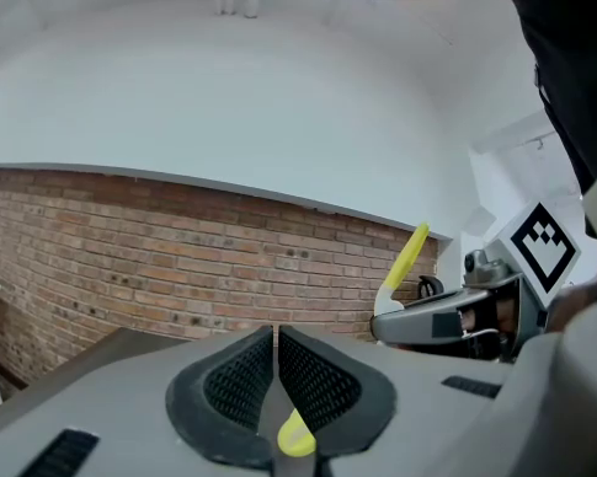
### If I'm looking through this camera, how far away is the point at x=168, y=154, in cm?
about 57.9 centimetres

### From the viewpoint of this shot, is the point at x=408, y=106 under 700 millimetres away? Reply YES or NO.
NO

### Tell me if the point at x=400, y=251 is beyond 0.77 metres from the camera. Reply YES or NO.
YES

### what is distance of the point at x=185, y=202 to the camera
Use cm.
about 71.4 centimetres

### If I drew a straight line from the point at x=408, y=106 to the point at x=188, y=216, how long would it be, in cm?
about 164.4 centimetres

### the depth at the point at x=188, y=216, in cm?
about 71.6 centimetres

